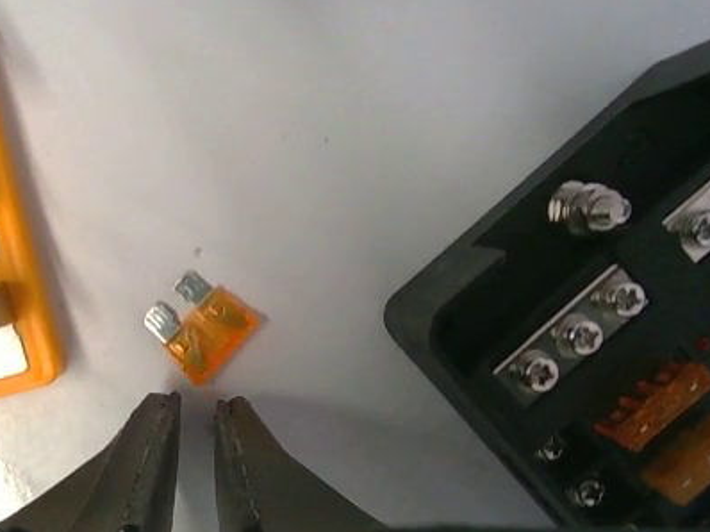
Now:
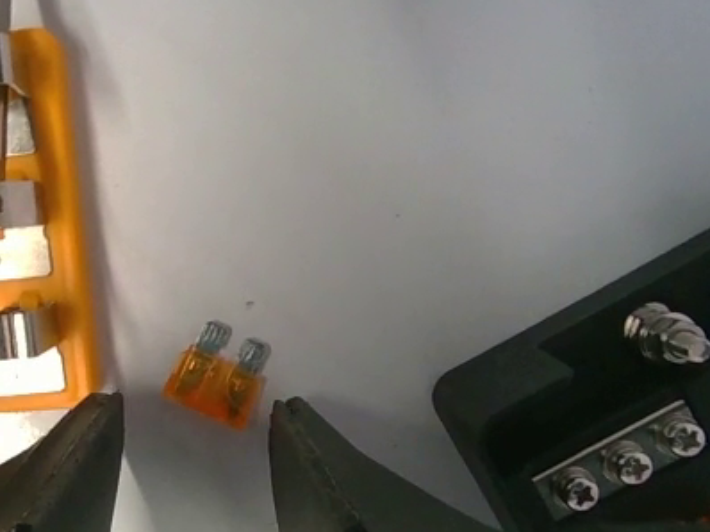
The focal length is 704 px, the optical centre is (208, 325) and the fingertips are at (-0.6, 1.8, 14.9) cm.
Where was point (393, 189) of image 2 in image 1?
[312, 116]
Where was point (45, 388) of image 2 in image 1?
[8, 371]
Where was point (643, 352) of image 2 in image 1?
[570, 230]
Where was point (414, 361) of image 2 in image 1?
[361, 285]
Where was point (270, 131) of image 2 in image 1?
[188, 80]
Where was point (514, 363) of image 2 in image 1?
[451, 265]
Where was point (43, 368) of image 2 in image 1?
[3, 350]
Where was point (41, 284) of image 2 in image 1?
out of view
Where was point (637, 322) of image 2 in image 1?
[559, 203]
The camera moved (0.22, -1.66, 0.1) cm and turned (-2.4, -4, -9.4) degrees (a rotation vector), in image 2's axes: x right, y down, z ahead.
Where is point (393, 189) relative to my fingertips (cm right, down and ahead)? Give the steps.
In image 1: (312, 116)
Lens distortion: small
Without the rotation = (312, 116) rotated by (2.4, 4, 9.4) degrees = (401, 105)
Parallax in y = 105 - 189 = -84 px
Pixels from centre = 105 - 325 = -220 px
Depth = (focal length * move down - pixels from centre * move ahead) / parallax = (704 * (-1.66) - (-220) * 0.1) / (-84) = (-1168.64 - (-22)) / (-84) = -1146.64 / (-84) = 13.7 cm
Right of the camera = (x - centre x) * depth / focal length = (393 - 208) * 13.7 / 704 = 3.6 cm
Down from the camera = (y - centre y) * depth / focal length = (189 - 325) * 13.7 / 704 = -2.6 cm
Offset = (right, down, depth) - fingertips = (3.6, -2.6, 13.7) - (-0.6, 1.8, 14.9) = (4.2, -4.4, -1.2) cm
Is that point where the fingertips would close? no
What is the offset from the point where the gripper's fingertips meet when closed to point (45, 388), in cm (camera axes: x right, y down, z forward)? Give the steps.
In image 1: (8, 371)
Lens distortion: small
Without the rotation = (8, 371) rotated by (2.4, 4, 9.4) degrees = (58, 312)
Parallax in y = 312 - 388 = -76 px
Pixels from centre = 312 - 325 = -13 px
Depth = (focal length * move down - pixels from centre * move ahead) / parallax = (704 * (-1.66) - (-13) * 0.1) / (-76) = (-1168.64 - (-1.3)) / (-76) = -1167.34 / (-76) = 15.4 cm
Right of the camera = (x - centre x) * depth / focal length = (45 - 208) * 15.4 / 704 = -3.6 cm
Down from the camera = (y - centre y) * depth / focal length = (388 - 325) * 15.4 / 704 = 1.4 cm
Offset = (right, down, depth) - fingertips = (-3.6, 1.4, 15.4) - (-0.6, 1.8, 14.9) = (-3.0, -0.4, 0.5) cm
Is that point where the fingertips would close? maybe
